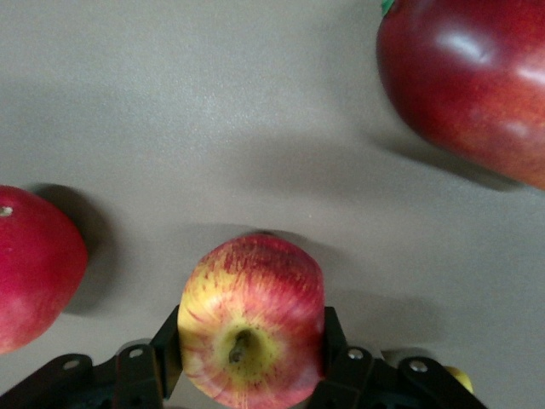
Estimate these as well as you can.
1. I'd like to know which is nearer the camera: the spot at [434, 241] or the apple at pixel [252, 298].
The apple at pixel [252, 298], I think.
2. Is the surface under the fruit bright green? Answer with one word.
No
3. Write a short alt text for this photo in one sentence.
A black gripper is positioned around a red and yellow apple on a grey surface, with other red fruit nearby.
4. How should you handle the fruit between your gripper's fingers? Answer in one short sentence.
Close the fingers gently around its sides so that it doesn't bruise or slip.
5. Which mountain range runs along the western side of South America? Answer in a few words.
The Andes
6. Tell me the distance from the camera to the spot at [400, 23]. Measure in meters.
0.120m or so.
